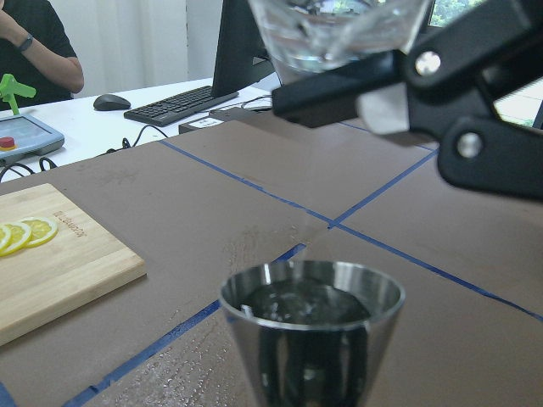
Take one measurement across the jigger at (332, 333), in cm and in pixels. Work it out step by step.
Actual size ≈ 4.1 cm
Edge pixels: (232, 333), (392, 333)
Size in the image = 392 - 232 = 160 px
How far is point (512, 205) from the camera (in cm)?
63.1
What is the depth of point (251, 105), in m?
1.370
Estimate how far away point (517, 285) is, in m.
0.451
